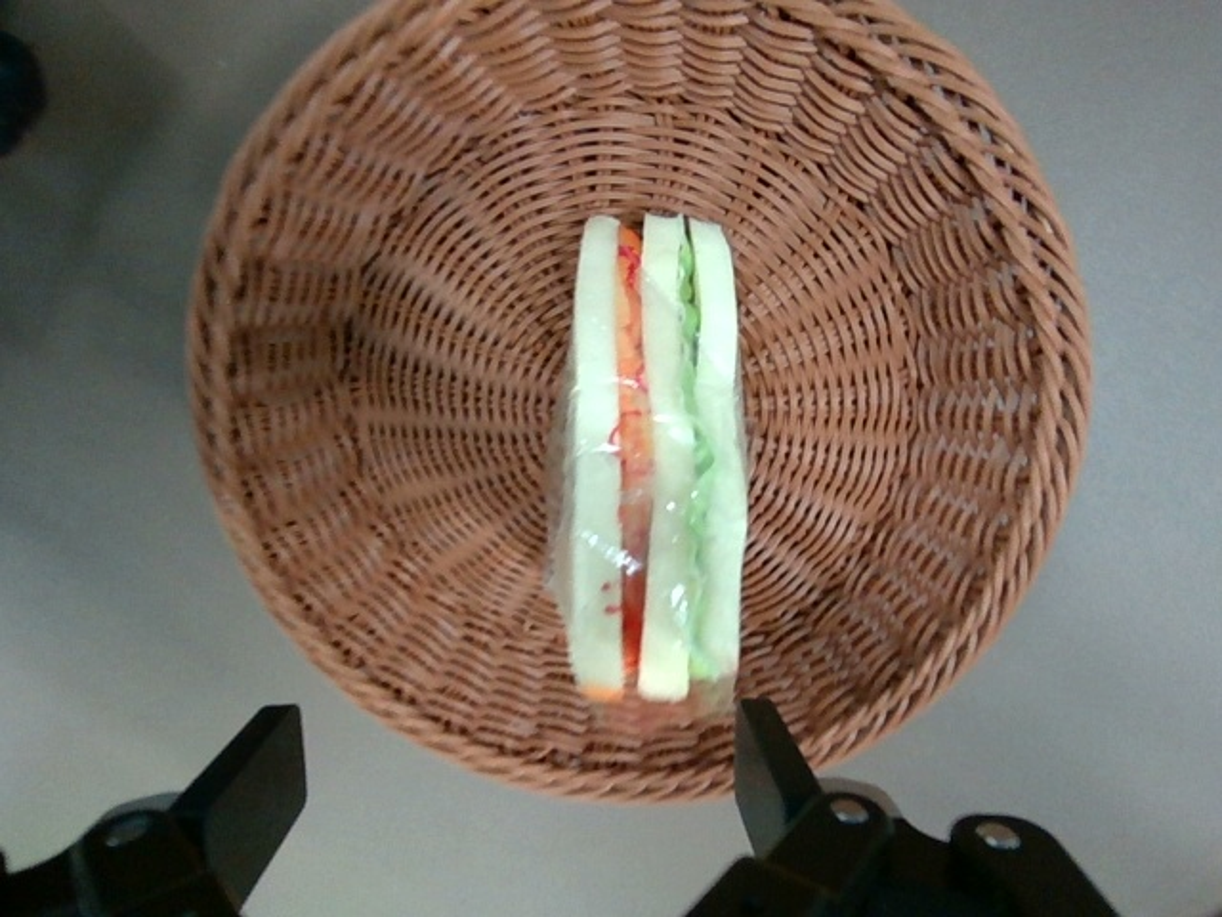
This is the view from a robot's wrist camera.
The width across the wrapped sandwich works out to fifty-one millimetres.
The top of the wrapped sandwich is one hundred thirty-one millimetres above the table.
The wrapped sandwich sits one hundred ninety-four millimetres from the camera.
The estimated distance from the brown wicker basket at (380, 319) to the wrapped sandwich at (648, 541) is one hundred forty-eight millimetres.
